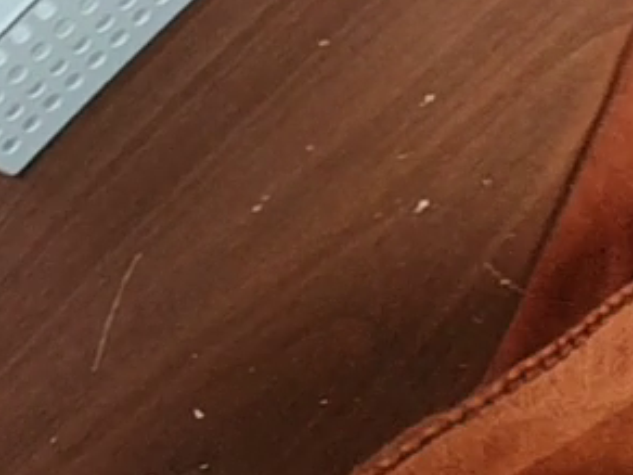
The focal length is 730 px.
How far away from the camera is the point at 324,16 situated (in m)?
0.330

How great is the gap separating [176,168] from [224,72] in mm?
51

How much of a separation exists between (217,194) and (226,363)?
75mm

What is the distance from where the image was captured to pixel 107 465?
0.288m

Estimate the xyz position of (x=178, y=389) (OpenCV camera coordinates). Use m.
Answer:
(-0.056, 0.062, 0.291)

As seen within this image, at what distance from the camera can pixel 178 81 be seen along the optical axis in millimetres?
342

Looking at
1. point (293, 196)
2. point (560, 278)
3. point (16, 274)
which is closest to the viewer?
point (560, 278)

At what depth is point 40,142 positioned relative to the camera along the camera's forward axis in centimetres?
34.4

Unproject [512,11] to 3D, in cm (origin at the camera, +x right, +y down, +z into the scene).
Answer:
(8.7, -9.8, 30.3)

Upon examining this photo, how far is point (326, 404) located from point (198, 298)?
7.2 centimetres

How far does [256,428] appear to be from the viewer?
27.7cm

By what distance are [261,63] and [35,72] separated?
104 millimetres

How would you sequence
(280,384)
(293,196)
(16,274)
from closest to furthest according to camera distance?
(280,384) → (293,196) → (16,274)

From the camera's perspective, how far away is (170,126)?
33.4cm

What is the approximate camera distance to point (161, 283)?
30.9cm

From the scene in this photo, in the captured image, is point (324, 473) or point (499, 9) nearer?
point (324, 473)

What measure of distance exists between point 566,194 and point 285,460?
14.8 cm

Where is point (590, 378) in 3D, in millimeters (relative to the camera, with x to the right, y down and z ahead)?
(86, 44, 215)

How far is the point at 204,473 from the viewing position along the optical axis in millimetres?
276

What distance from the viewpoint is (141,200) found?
325 millimetres

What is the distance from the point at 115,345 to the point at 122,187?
0.246ft

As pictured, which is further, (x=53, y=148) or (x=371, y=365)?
(x=53, y=148)
